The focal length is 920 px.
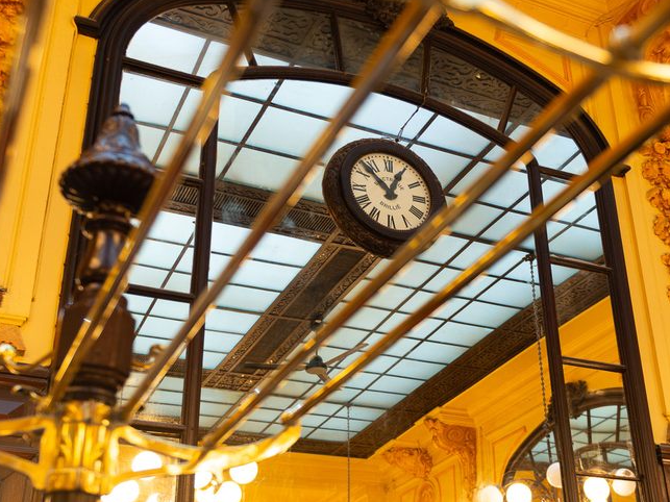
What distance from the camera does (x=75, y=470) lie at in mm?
1081

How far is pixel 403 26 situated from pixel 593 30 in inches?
235

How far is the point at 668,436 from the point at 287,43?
311 centimetres

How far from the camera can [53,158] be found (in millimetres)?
4200

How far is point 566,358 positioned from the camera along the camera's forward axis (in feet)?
16.8

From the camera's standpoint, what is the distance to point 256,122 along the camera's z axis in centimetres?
655

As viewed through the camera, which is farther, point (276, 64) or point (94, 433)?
point (276, 64)

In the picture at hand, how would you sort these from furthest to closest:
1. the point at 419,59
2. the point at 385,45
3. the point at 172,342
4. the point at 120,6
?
1. the point at 419,59
2. the point at 120,6
3. the point at 172,342
4. the point at 385,45

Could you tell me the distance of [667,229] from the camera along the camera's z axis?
5667mm

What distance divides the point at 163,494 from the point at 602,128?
3.66 metres

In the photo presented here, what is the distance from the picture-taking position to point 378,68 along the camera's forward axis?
2.38 feet

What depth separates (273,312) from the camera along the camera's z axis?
8.90 metres

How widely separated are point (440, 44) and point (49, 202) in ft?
9.09

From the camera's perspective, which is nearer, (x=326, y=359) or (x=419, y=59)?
(x=419, y=59)

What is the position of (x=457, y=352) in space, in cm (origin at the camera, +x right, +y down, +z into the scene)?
(135, 111, 1018)

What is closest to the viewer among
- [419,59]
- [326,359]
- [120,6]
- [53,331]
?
[53,331]

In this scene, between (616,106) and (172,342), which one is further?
(616,106)

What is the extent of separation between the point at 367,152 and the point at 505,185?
2.84 meters

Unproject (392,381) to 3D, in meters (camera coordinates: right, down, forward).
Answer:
(0.66, 1.50, 10.73)

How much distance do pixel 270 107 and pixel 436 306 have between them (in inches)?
216

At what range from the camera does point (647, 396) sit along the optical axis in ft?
16.8

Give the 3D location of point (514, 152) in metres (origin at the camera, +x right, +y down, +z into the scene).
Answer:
(0.18, -0.10, 0.93)

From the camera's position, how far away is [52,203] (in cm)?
409
